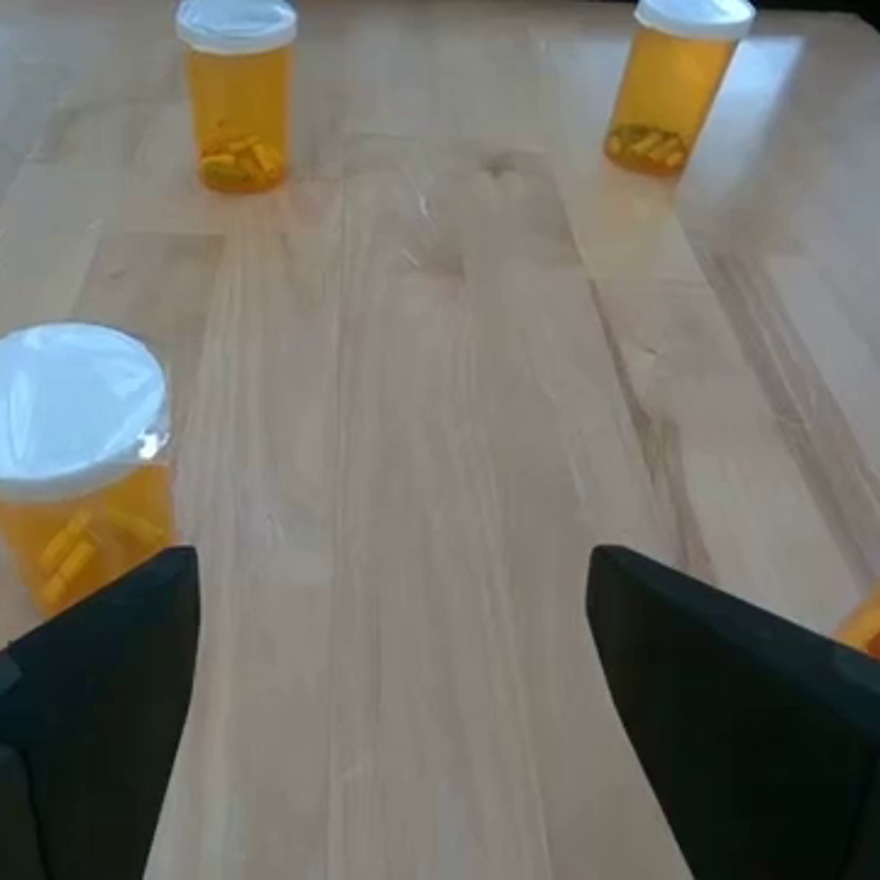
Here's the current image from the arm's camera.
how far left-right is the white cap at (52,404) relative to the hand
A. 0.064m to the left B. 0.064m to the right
A
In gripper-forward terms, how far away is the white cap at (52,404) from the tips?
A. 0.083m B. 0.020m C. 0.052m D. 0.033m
C
